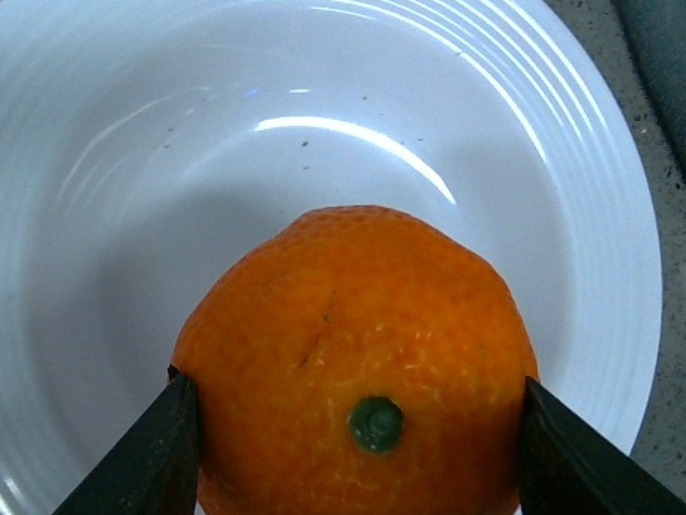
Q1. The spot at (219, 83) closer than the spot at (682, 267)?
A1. Yep.

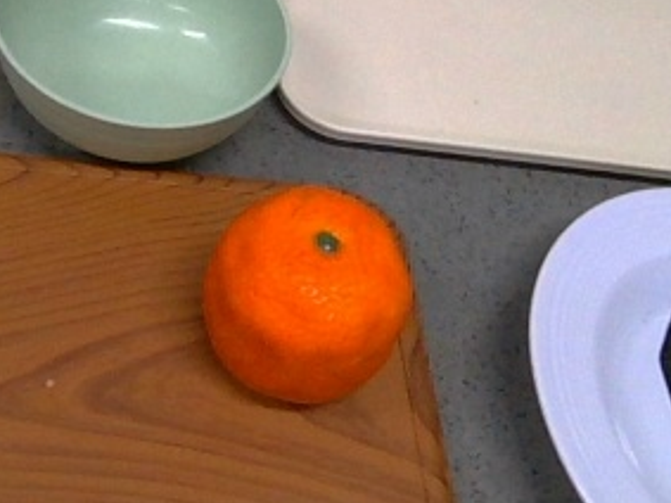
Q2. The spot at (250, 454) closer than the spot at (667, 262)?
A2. Yep.

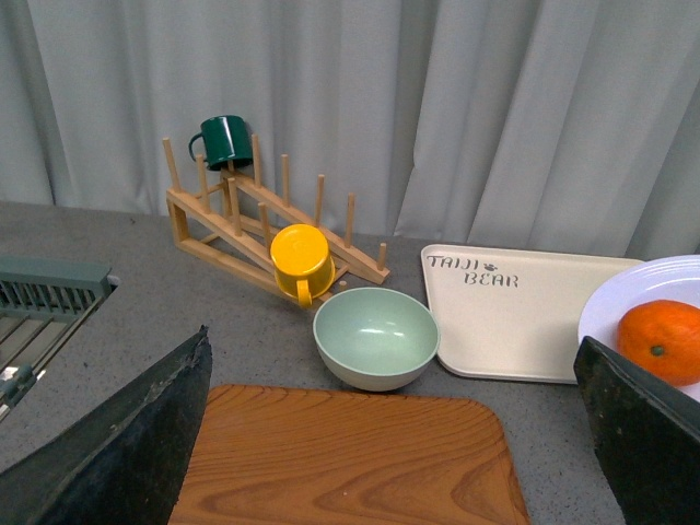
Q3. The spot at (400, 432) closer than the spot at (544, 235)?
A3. Yep.

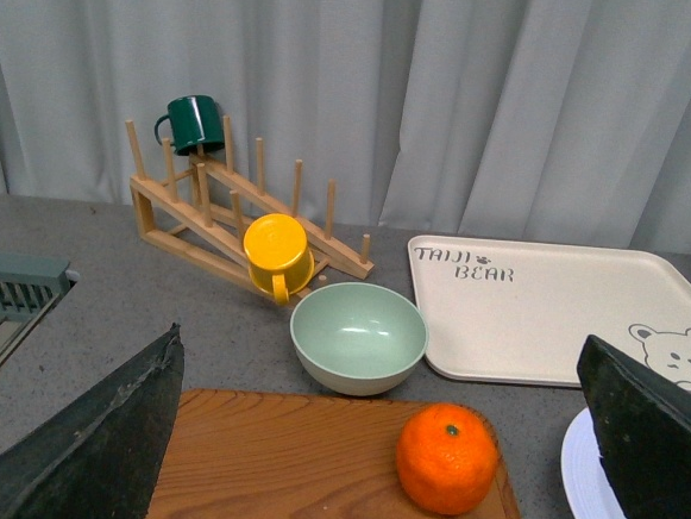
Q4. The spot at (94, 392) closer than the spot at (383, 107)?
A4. Yep.

